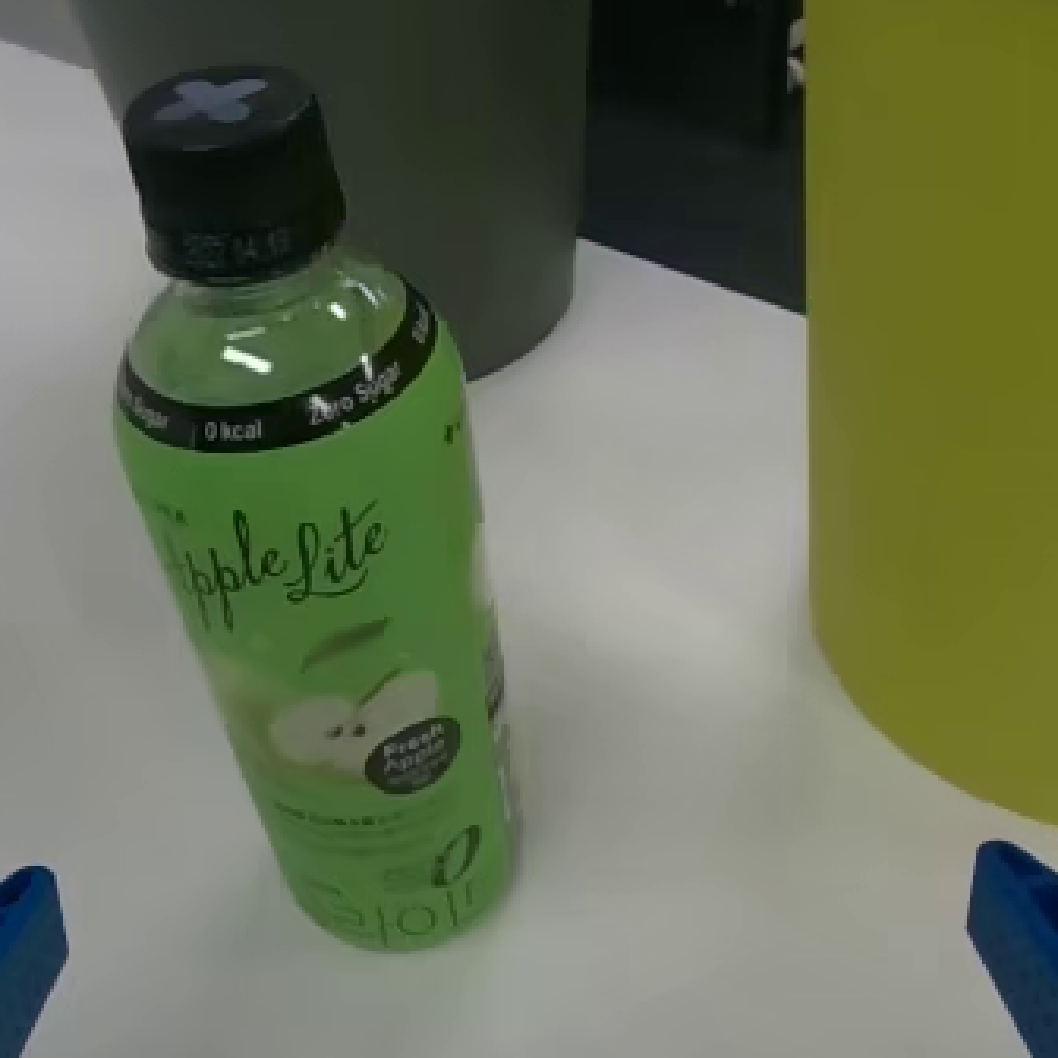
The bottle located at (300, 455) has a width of 0.06 metres.
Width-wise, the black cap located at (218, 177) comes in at 0.03 metres.
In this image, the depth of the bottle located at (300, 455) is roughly 0.20 metres.
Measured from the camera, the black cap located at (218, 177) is 0.18 metres away.
